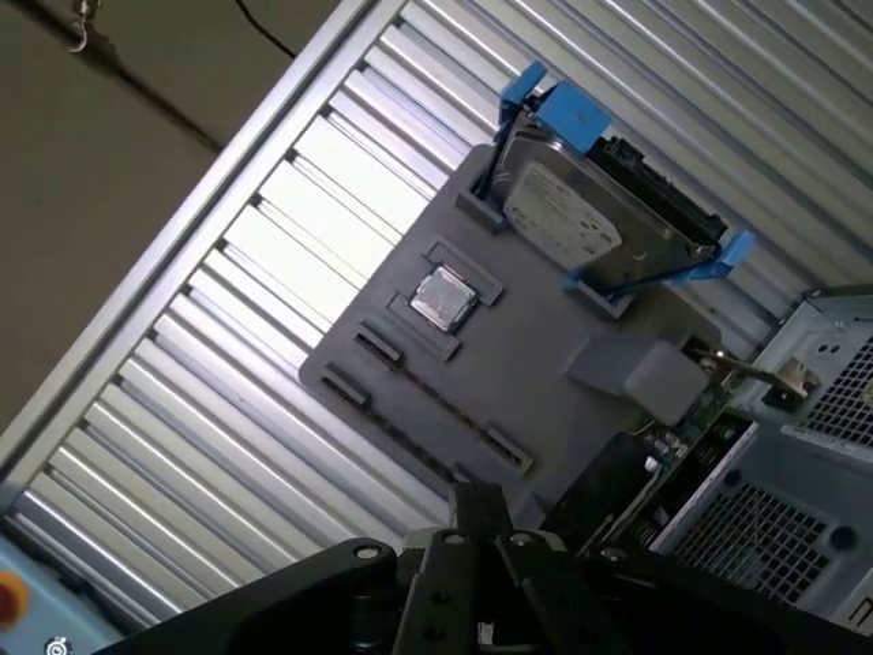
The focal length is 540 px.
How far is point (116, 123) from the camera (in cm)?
111.7
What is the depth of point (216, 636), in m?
0.077
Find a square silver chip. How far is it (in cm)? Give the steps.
Pixel: (444, 299)
Endpoints: (423, 281), (464, 315)
Apparent span = √((464 − 423)² + (315 − 281)²) = 53 px
Actual span ≈ 3.5 cm
Distance = focal length × actual span / apparent span = 540 × 3.5 / 53 = 35.7 cm
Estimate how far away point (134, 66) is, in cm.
109.9
